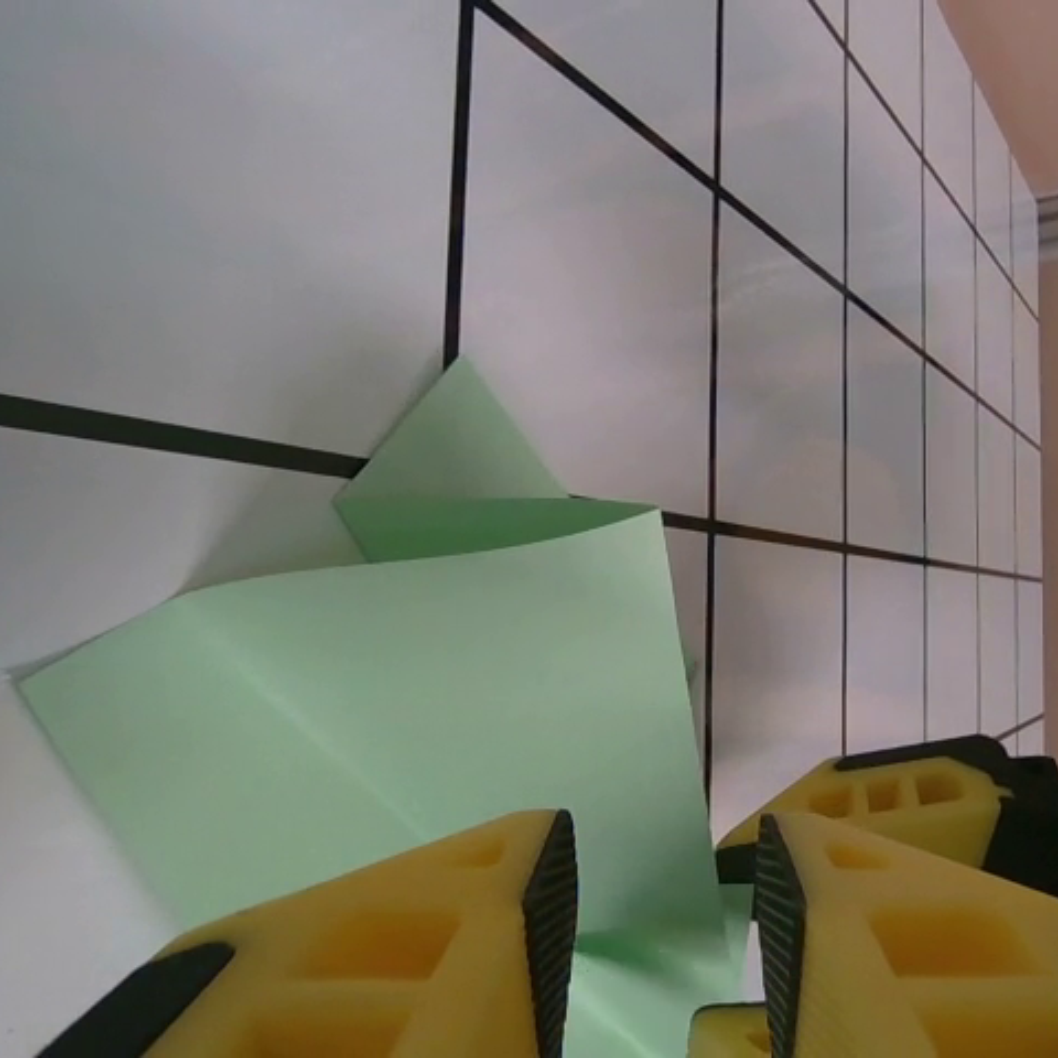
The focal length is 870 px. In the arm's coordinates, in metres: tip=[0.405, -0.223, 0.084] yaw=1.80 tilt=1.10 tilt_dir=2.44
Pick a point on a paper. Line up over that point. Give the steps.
Paper: pixel (270, 737)
Spot straight below the gripper: (260, 782)
Gap right in the picture: about 0.001 m
Gap up in the picture: about 0.007 m
Picture right, in the arm's axes = (cos(yaw), sin(yaw)) = (cos(1.80), sin(1.80)) = (-0.227, 0.974)
Picture up, in the arm's axes = (-sin(yaw), cos(yaw)) = (-0.974, -0.227)
Move = gap right * picture right + gap up * picture up = 0.001 * (-0.227, 0.974) + 0.007 * (-0.974, -0.227) = (-0.007, -0.001) m
New position = tip + move = (0.405, -0.223) + (-0.007, -0.001) = (0.398, -0.224) m
Distance to move = sqrt((-0.007)^2 + (-0.001)^2) = 0.007 m
Lined up before the move (within 0.02 m)? 0.007 < 0.02, so yes
